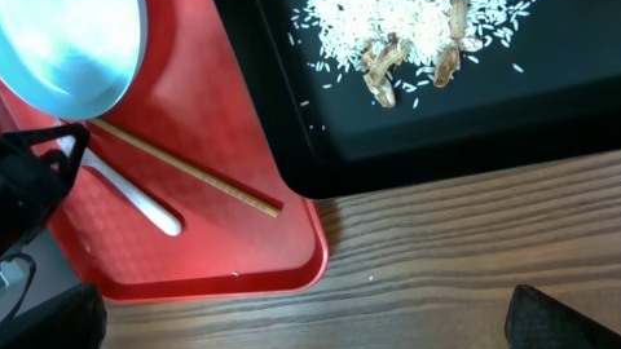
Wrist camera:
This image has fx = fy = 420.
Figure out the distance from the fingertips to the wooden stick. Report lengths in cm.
31.7 cm

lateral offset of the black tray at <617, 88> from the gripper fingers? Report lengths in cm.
right by 17.6 cm

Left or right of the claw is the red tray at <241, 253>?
left

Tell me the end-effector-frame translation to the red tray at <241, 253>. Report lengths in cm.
left by 5.9 cm; down by 16.9 cm; forward by 23.1 cm

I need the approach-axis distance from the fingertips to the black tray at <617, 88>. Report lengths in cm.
15.8 cm

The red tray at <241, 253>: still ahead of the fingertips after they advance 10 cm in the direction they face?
yes

